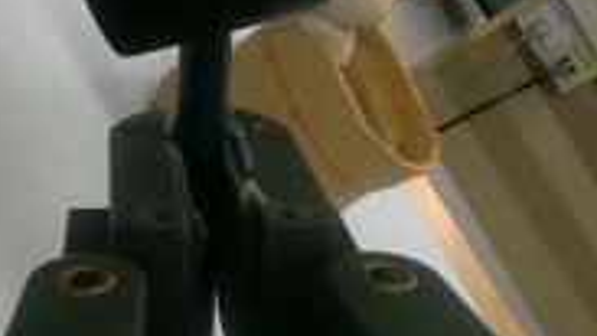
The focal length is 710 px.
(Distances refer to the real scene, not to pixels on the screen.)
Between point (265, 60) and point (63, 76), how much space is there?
0.073 m

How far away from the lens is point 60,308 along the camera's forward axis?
6.5 centimetres

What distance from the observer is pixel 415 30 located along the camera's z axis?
3.334m

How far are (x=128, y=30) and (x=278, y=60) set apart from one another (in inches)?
7.38

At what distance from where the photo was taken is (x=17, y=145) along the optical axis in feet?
0.703

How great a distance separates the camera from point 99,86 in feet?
0.858

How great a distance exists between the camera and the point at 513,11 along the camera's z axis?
156.5 cm

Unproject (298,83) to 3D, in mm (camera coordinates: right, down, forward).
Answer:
(-1, -28, 244)

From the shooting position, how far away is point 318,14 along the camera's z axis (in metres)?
0.240

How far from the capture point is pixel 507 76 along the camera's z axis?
62.16 inches

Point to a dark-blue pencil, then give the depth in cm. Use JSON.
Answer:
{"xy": [197, 128], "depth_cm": 8.8}

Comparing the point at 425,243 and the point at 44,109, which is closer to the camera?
the point at 44,109

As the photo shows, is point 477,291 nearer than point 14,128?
No

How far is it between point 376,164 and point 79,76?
0.111 meters

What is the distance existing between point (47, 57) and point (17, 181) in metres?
0.058

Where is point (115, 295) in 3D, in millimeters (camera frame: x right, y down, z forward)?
(-18, 13, 68)

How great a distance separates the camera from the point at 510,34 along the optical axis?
156.7 centimetres
